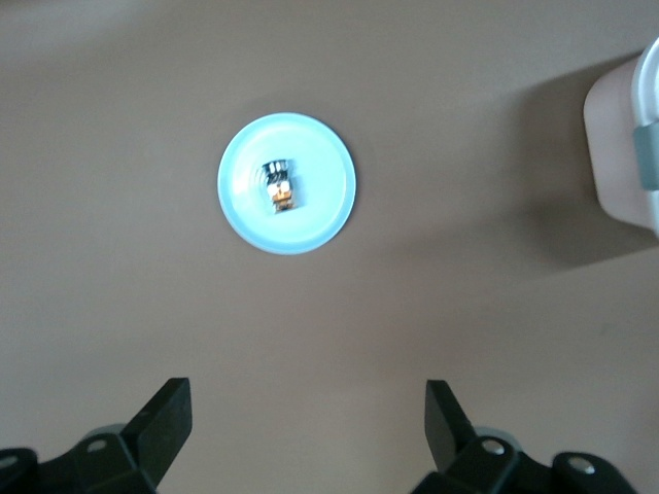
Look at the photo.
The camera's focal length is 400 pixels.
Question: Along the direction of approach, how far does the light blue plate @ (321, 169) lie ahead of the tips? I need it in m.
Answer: 0.387

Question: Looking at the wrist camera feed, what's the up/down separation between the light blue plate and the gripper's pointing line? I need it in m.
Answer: up 0.140

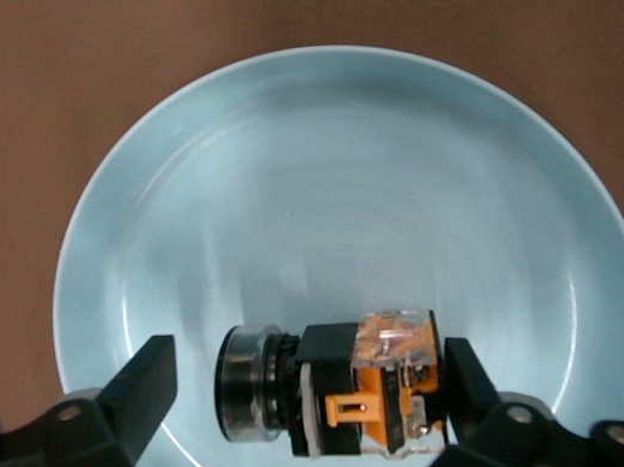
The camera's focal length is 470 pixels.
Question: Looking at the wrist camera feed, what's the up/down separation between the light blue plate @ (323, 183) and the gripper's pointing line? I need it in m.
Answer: up 0.065

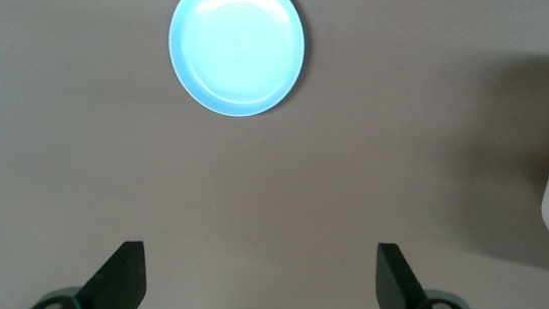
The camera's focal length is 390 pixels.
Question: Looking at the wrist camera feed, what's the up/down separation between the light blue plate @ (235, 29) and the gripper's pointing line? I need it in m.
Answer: up 0.143

